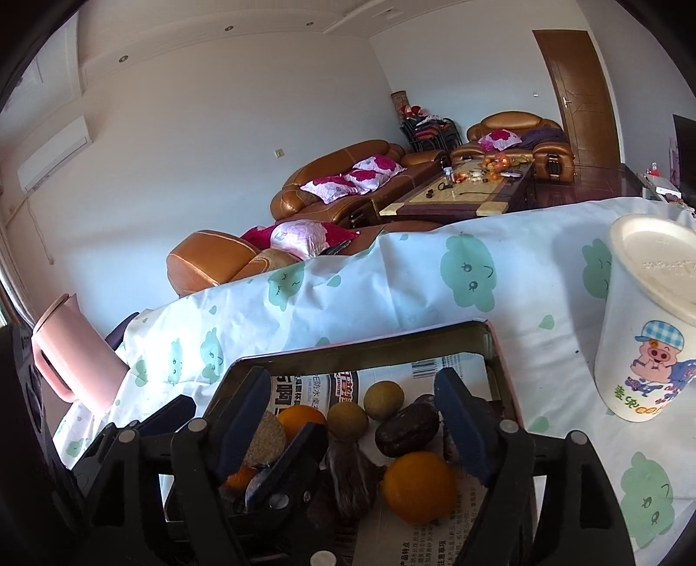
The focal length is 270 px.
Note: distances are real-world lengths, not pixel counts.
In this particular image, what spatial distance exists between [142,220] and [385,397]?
8.241ft

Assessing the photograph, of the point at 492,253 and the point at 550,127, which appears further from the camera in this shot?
the point at 550,127

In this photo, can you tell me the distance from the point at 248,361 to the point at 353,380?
0.087 meters

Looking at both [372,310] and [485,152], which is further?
[485,152]

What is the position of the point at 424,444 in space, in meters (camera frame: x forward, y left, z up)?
(0.123, -0.039, -0.076)

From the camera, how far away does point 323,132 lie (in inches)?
110.65

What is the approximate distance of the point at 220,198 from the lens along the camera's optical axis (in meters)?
2.190

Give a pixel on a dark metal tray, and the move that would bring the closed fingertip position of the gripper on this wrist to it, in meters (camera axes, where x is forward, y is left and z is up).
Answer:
(348,348), offset (0.050, 0.003, 0.004)

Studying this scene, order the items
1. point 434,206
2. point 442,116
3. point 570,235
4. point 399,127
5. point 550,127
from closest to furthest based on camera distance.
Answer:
point 570,235, point 434,206, point 550,127, point 442,116, point 399,127

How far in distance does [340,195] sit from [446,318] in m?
2.234

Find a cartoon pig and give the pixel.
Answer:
[647,331]

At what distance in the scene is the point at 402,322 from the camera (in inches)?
8.30

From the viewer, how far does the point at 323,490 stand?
110mm

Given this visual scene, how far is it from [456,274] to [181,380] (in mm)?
347

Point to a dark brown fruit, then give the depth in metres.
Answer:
(406,428), 0.126 metres

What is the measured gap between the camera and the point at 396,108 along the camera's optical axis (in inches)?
141.18

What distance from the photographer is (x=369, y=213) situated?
7.108 feet

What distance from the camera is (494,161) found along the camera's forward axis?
5.229 feet

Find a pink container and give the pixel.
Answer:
(70, 348)

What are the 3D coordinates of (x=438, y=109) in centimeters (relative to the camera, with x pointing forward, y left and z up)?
(325.2, -136.6, 298.7)

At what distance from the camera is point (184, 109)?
168.6 cm
